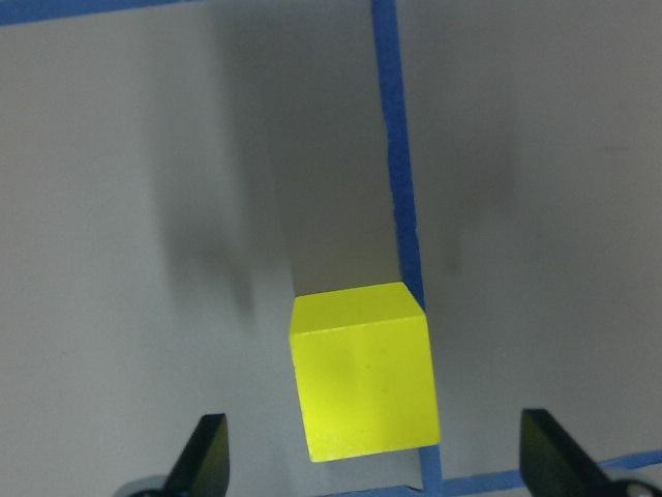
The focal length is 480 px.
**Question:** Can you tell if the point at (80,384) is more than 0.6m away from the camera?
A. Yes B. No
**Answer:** B.

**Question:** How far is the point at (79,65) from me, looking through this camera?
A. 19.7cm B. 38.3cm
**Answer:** A.

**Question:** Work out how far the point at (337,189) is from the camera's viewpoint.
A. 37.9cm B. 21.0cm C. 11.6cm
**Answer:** B.

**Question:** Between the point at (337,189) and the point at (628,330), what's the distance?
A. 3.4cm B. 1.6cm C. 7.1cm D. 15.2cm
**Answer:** D.

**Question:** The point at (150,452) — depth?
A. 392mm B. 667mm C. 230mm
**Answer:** C.

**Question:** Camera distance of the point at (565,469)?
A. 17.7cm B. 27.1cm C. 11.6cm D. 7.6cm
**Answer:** C.

